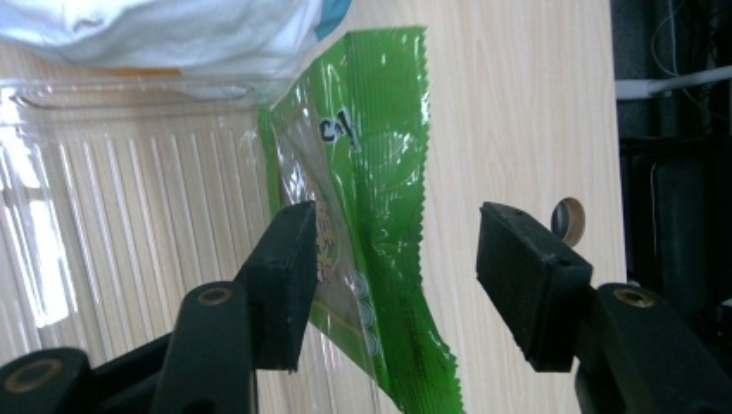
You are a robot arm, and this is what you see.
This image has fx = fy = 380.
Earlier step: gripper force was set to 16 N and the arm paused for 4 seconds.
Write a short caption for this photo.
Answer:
Gripper over a green packet and clear tray
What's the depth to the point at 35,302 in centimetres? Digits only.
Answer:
18.9
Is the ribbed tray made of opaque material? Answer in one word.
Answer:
No
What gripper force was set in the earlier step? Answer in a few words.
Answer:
16 N
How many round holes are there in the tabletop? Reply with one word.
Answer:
One
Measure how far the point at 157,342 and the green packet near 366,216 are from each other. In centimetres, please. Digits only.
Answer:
6.0
